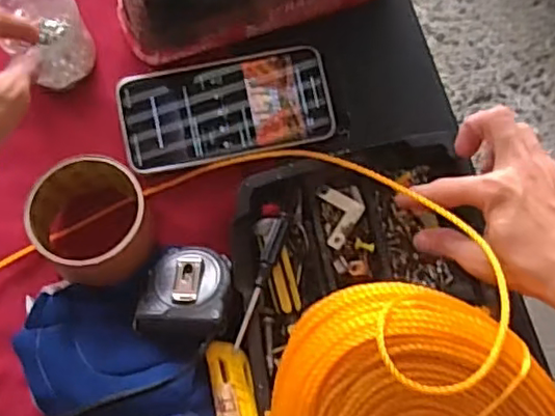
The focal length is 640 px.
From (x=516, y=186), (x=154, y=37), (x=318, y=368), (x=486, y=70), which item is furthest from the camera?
(x=486, y=70)

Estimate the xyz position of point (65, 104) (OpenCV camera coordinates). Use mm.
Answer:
(-170, -82, 507)

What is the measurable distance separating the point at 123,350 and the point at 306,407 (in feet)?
0.48

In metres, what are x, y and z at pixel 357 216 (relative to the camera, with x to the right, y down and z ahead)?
(0.057, 0.007, 0.477)

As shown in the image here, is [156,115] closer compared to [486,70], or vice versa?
[156,115]

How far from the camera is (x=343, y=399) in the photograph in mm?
347

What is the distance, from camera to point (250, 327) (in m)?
0.44

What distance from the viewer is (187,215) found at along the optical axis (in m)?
0.48

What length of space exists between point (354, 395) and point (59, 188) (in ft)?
0.88

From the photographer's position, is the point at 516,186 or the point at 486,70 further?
the point at 486,70

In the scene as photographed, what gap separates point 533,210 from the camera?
39.5 centimetres

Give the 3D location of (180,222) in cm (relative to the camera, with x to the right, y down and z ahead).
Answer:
(-7.5, 1.2, 48.2)

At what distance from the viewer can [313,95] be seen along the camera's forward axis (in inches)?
19.98

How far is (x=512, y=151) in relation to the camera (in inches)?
16.63

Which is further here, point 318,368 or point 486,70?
point 486,70

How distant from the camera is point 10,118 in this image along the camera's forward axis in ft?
1.18

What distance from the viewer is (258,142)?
0.50 meters

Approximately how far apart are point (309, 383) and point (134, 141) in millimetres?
241

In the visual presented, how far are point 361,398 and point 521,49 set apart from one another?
3.947ft

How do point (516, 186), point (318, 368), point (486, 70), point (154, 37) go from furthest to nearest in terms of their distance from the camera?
point (486, 70)
point (154, 37)
point (516, 186)
point (318, 368)

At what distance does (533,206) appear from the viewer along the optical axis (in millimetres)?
397

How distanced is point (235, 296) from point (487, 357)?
0.17 m

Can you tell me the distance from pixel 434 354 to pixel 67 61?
345mm
